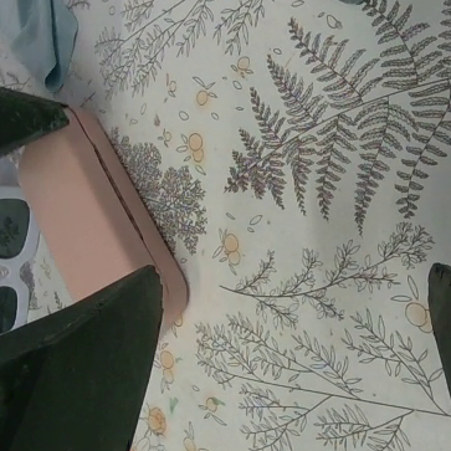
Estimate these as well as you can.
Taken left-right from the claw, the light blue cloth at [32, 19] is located 20.1 cm left.
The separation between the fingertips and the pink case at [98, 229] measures 17.1 cm.
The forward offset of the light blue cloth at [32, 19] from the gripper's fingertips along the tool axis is 27.4 cm.
